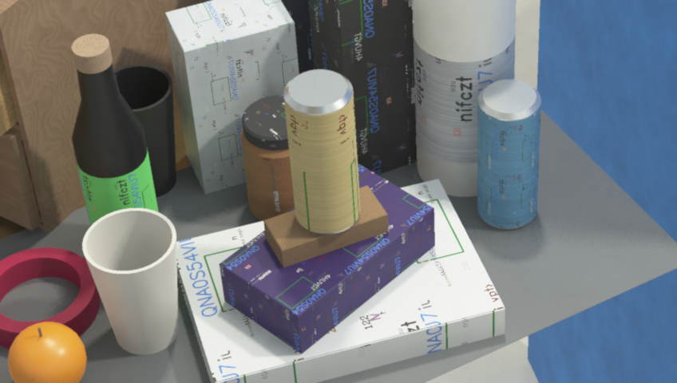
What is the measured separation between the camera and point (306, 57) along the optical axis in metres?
1.549

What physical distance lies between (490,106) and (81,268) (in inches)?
14.84

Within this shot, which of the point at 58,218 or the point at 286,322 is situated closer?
the point at 286,322

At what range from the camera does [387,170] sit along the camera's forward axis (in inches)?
60.03

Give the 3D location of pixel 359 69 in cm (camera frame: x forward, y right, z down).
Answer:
(143.3, 1.8, -10.6)

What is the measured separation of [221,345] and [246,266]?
6.7 centimetres

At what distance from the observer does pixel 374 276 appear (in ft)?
4.442

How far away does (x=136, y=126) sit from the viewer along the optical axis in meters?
1.364

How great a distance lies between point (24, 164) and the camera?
1.439 m

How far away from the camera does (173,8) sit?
153.4cm

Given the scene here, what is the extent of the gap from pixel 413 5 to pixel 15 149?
364 millimetres

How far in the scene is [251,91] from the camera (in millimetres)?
1459

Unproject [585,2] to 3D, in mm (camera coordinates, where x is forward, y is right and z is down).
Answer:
(1867, 280, -214)

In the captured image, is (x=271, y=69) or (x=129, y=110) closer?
(x=129, y=110)

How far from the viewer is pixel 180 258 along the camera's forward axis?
4.636ft

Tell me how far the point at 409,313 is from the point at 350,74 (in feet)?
0.731
